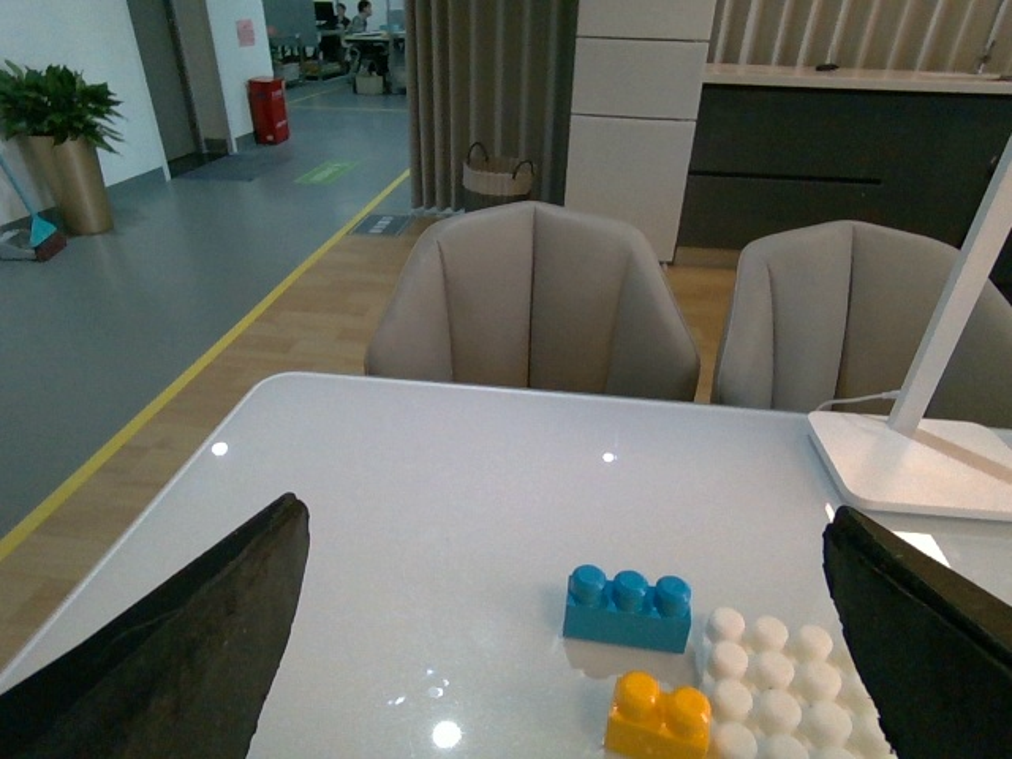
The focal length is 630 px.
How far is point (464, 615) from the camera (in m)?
0.528
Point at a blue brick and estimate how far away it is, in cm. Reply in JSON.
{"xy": [623, 609], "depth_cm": 47.5}
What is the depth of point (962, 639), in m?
0.072
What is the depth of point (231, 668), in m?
0.078
